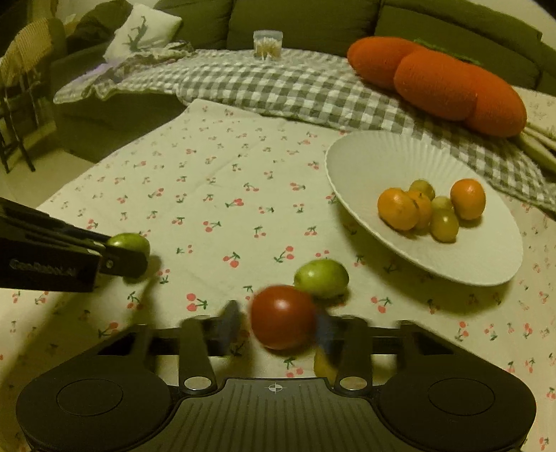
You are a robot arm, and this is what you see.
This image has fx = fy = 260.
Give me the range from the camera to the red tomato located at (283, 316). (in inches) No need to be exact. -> Looks like 4 inches.
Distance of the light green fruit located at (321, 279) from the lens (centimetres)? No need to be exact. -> The light green fruit located at (321, 279) sits about 15 centimetres away.
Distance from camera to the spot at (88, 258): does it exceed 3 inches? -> Yes
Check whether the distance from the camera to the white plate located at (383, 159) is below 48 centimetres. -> Yes
